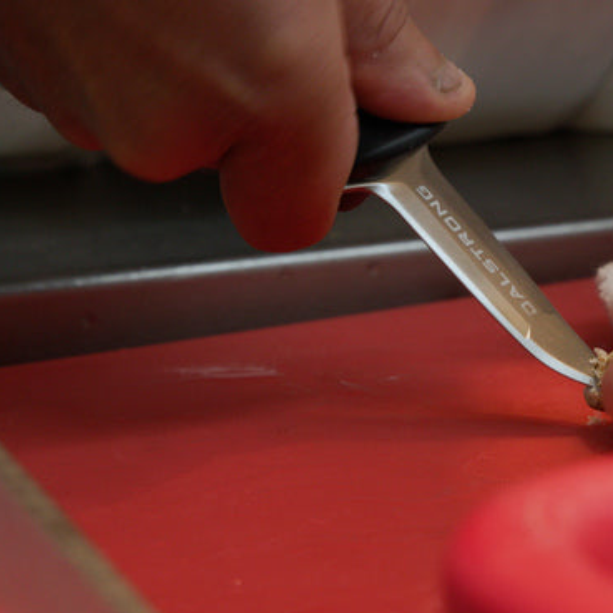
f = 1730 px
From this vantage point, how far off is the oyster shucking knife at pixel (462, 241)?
Roughly 0.336m.

